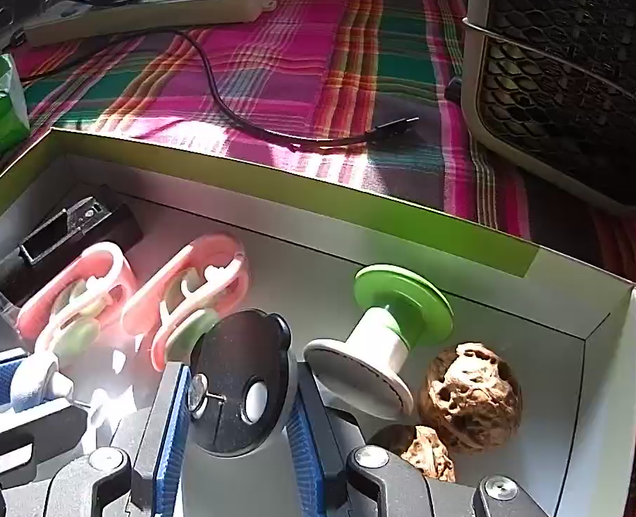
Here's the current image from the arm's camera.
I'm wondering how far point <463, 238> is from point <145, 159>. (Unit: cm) 12.1 cm
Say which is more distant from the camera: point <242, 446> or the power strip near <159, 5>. The power strip near <159, 5>
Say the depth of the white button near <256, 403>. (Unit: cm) 9.8 cm
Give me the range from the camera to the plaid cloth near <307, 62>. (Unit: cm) 26.1 cm
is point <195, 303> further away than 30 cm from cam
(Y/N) N
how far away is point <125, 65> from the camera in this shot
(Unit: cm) 27.7 cm
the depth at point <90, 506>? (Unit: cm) 5.8 cm
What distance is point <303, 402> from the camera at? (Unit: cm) 9.6 cm
